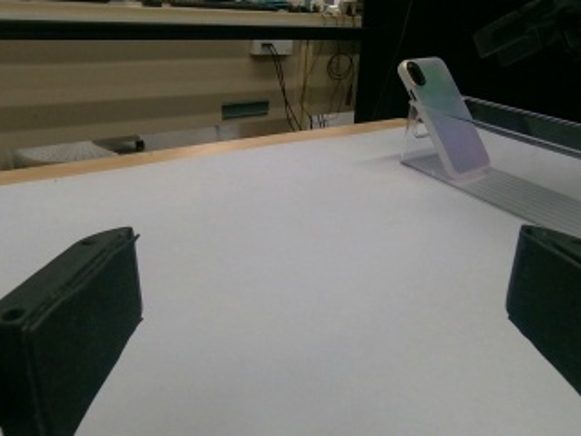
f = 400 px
<question>Which is farther away in this picture, point (280, 197) or point (189, 62)? Reply in plain English.</question>
<answer>Farther: point (189, 62)</answer>
<question>If you measured from the camera, how much farther would point (300, 204) be than point (229, 317)? Round it. Reply in plain English.</question>
<answer>Close to 13 centimeters.</answer>
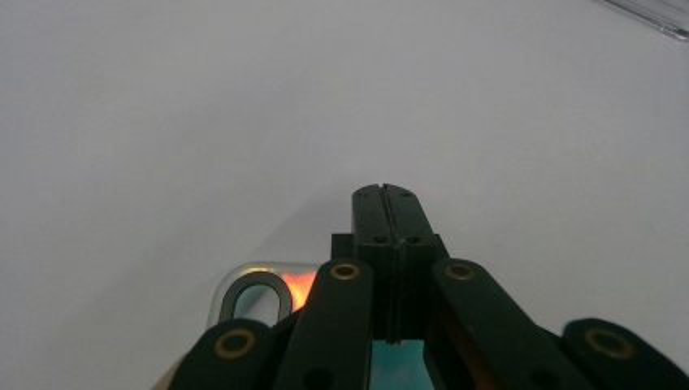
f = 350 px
<question>Which is farther away in this picture, point (281, 205) or point (8, 96)? Reply in plain English.</question>
<answer>Farther: point (8, 96)</answer>
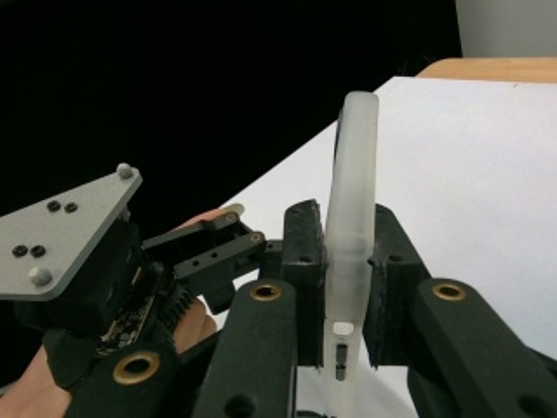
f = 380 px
<question>Which is farther away in this picture, point (439, 262) or point (500, 303)? Reply in plain English.</question>
<answer>Farther: point (439, 262)</answer>
